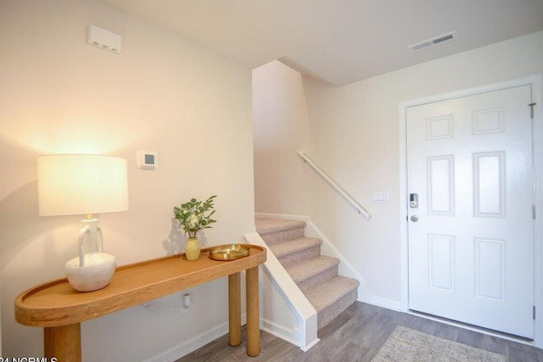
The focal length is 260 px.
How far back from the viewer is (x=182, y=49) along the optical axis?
6.71ft

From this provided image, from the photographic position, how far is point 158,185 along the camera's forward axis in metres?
1.86

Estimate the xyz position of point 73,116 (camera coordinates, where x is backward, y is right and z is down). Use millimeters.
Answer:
(-1502, -1168, -381)

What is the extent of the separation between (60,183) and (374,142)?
109 inches

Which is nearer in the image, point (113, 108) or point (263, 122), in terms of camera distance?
point (113, 108)

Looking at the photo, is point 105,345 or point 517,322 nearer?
point 105,345

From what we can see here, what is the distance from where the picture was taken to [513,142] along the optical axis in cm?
217

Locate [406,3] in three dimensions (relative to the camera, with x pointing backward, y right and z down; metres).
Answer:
(-1.73, 0.89, -1.18)

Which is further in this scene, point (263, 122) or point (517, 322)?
point (263, 122)

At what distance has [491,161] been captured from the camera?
7.40ft

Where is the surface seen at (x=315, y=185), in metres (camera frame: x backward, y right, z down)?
(-3.40, 0.58, 0.06)

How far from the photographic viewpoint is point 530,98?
211cm

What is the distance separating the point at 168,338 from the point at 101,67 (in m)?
1.91

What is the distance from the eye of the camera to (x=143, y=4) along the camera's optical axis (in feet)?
5.51

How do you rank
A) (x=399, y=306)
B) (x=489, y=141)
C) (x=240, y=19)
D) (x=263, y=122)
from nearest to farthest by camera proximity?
(x=240, y=19), (x=489, y=141), (x=399, y=306), (x=263, y=122)

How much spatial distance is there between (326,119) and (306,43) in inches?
50.1

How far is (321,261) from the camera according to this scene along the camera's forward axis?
3037 millimetres

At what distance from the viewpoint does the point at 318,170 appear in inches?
130

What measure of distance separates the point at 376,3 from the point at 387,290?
264cm

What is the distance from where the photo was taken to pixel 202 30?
1969 mm

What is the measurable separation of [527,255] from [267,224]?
237 cm

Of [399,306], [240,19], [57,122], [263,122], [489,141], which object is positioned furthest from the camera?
[263,122]

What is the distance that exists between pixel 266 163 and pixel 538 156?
9.69 feet
